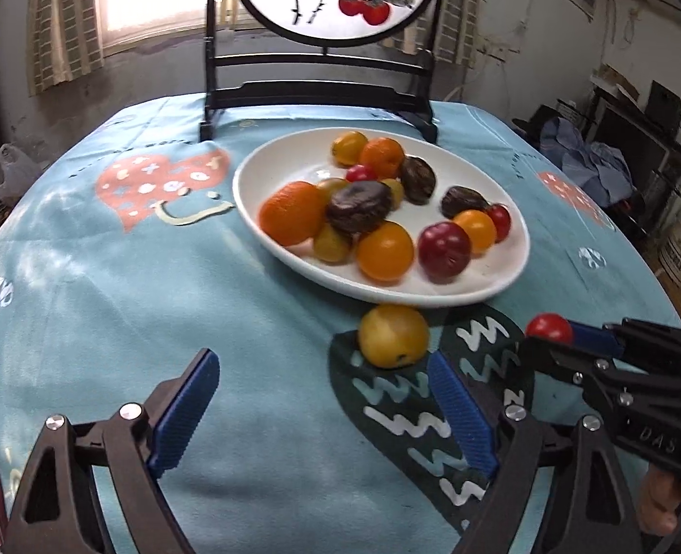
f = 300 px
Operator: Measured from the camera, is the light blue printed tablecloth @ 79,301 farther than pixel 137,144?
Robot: no
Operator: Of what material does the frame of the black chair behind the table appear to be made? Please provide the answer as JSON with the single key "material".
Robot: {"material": "metal"}
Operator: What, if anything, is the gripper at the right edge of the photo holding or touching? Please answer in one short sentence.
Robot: The gripper at the right edge appears to be holding a small, round, red fruit that resembles a cherry tomato.
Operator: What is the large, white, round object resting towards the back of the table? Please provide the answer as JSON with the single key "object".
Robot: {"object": "plate"}
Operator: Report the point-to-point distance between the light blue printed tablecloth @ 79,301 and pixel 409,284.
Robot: 236 millimetres
